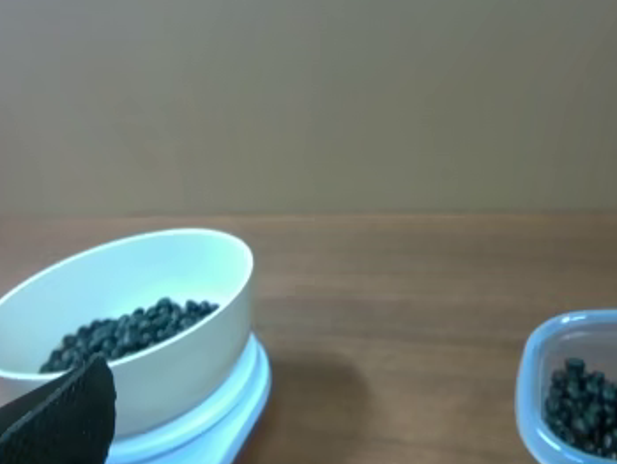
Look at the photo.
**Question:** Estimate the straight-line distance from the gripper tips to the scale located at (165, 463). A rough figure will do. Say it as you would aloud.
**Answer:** Thirty centimetres

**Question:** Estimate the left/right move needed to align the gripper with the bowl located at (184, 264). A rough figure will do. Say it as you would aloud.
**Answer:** Left: sixteen centimetres

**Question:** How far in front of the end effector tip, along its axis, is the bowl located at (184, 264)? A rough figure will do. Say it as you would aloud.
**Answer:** Thirty centimetres

